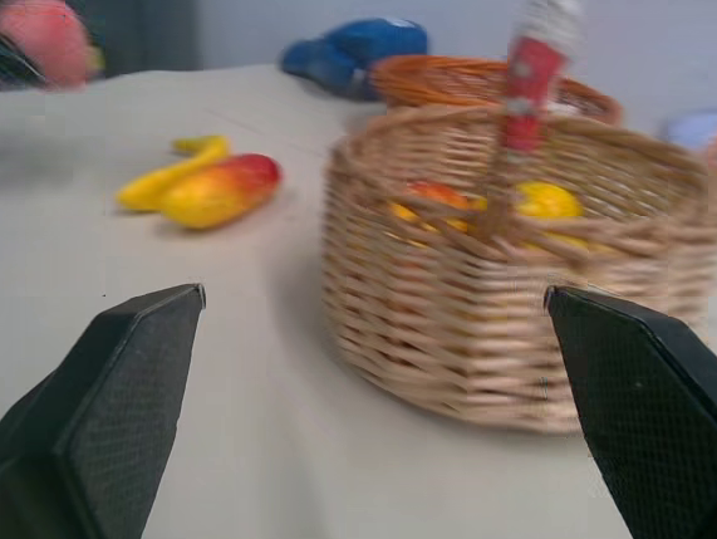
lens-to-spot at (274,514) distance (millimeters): 193
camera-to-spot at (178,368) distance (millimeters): 85
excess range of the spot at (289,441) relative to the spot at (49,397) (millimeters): 164
